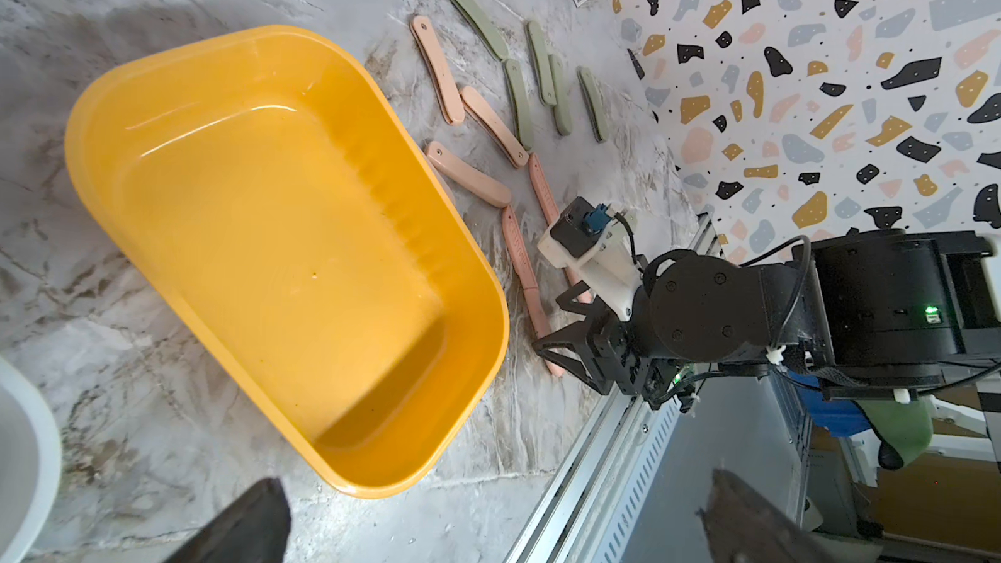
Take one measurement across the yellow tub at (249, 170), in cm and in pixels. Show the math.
True size ≈ 16.0 cm
Edges: (195, 333), (413, 144)
Size in the image = √((413 − 195)² + (333 − 144)²) = 289 px
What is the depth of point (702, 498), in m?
0.585
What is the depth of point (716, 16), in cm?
64.7
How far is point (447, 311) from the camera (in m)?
0.344
